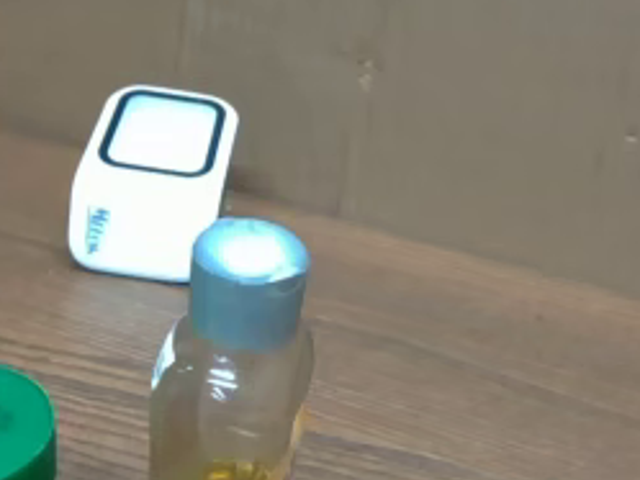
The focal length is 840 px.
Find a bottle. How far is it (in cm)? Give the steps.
Pixel: (237, 358)
Edges: (149, 456), (287, 477)
Size in pixels = sqrt((287 - 149)^2 + (477 - 456)^2) = 140 px
Actual size: about 3.9 cm
Distance = focal length * actual size / size in pixels = 840 * 3.9 / 140 = 23.4 cm
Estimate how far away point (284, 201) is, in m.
0.67
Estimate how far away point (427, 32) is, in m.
0.59
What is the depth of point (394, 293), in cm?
55.6
